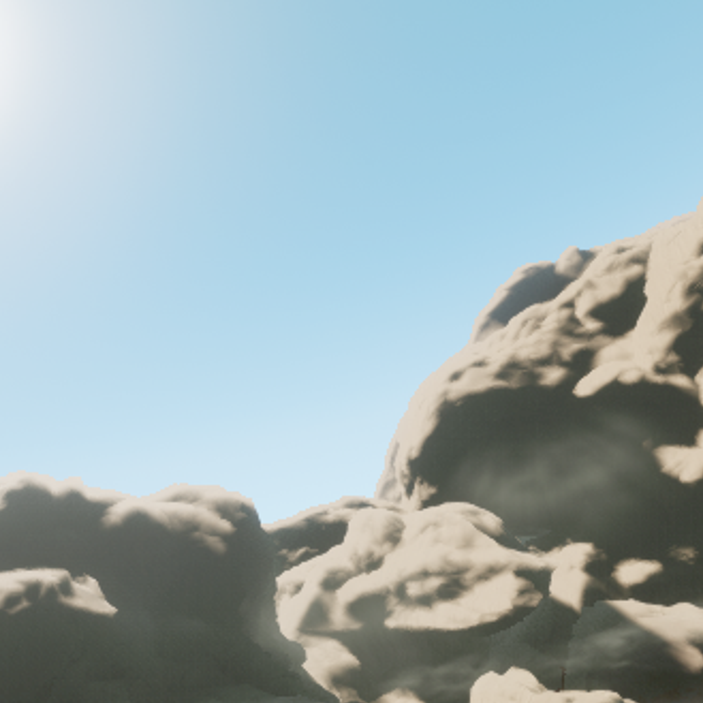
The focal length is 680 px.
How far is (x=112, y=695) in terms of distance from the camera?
4855 centimetres

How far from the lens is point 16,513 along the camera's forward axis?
202 feet

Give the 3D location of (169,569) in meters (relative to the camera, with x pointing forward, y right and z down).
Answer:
(69.21, -19.10, 22.53)

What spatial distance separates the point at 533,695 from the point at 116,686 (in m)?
38.8

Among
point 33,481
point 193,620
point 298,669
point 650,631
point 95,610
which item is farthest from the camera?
point 650,631

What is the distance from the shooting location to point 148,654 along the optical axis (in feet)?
182

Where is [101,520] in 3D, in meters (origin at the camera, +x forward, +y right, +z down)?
(67.43, -25.68, 17.21)

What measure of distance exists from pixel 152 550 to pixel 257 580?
11352mm

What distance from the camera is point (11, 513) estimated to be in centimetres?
6106

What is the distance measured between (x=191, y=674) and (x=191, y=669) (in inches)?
13.8

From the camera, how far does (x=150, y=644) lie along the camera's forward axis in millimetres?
57404

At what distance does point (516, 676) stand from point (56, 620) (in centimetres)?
4653

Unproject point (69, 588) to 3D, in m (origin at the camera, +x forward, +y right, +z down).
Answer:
(53.21, -22.87, 19.08)

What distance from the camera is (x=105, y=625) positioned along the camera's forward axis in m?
52.7

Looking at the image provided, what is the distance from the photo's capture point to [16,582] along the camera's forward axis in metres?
51.0

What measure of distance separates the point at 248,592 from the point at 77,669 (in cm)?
2232

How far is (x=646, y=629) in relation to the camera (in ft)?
264

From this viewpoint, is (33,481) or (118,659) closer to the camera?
(118,659)

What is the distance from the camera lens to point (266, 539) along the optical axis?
76.2 meters

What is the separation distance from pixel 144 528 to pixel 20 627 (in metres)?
21.6

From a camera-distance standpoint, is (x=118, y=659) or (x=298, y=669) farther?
(x=298, y=669)

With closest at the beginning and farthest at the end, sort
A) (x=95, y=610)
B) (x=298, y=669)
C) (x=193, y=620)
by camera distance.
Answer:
(x=95, y=610), (x=193, y=620), (x=298, y=669)
